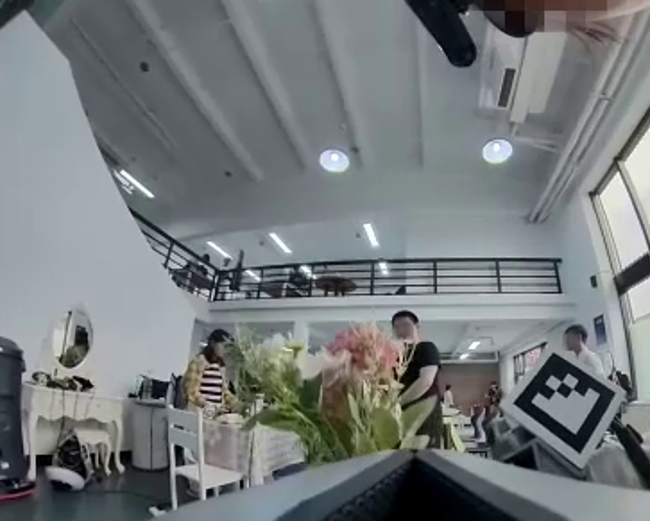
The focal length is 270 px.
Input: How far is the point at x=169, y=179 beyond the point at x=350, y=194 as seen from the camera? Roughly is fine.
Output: 1.3 meters behind.
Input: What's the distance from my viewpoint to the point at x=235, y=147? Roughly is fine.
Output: Around 6.3 meters.
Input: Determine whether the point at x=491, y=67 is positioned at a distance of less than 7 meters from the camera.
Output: Yep.
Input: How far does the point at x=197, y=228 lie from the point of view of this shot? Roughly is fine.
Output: Maybe 7.7 meters.
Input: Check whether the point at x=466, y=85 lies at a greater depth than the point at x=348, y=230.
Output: Nope.
